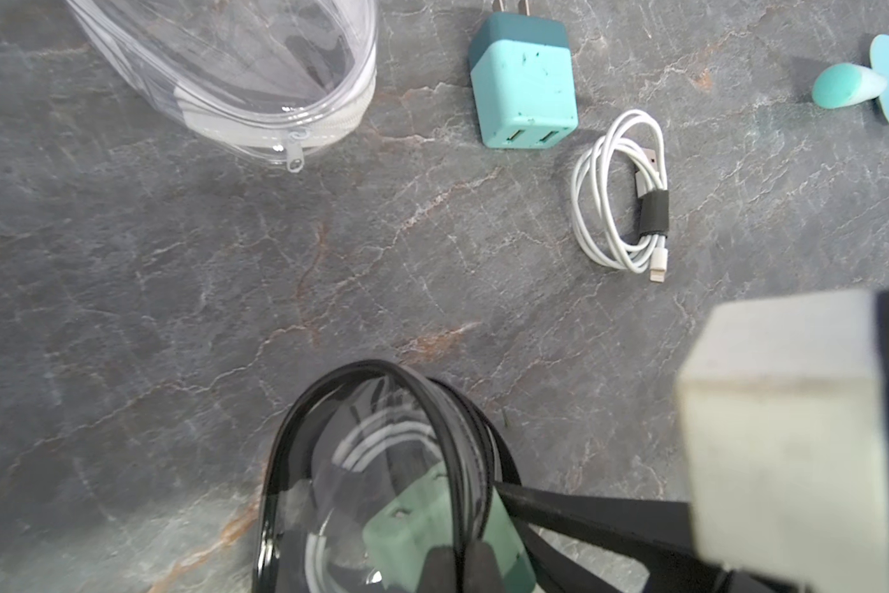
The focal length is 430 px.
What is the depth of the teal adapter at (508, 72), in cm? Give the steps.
Actual size ≈ 4.4 cm
Edges: (471, 77), (572, 66)
Apparent size = sqrt((572 - 471)^2 + (77 - 66)^2) = 102 px
Distance = focal length * actual size / apparent size = 430 * 4.4 / 102 = 18.5 cm
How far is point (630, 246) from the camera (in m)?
0.220
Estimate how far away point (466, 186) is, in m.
0.196
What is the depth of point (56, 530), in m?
0.130
